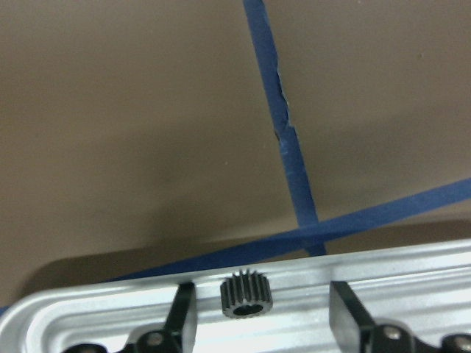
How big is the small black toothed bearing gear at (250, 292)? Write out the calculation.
Actual size ≈ 2.1 cm
Edge pixels: (220, 296), (270, 291)
Apparent size = √((270 - 220)² + (296 - 291)²) = 50 px
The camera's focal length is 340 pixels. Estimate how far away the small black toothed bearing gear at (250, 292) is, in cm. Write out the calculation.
Distance = focal length × actual size / apparent size = 340 × 2.1 / 50 = 14.3 cm
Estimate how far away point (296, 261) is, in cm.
14.8
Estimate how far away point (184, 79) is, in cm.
16.3
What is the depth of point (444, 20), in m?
0.172
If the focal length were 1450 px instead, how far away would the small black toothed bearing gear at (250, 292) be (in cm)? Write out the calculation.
Distance = focal length × actual size / apparent size = 1450 × 2.1 / 50 = 60.9 cm
